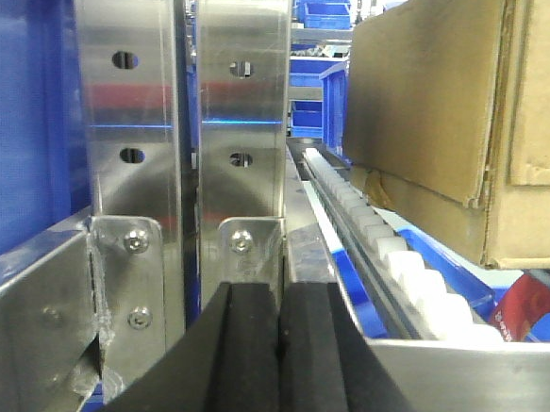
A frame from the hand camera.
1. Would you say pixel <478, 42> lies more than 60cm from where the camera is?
nope
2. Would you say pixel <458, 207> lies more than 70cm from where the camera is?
nope
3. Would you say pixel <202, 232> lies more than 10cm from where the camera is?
yep
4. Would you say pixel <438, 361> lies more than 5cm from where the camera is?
yep
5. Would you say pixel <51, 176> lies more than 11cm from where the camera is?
yep
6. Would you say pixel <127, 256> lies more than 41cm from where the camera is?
nope
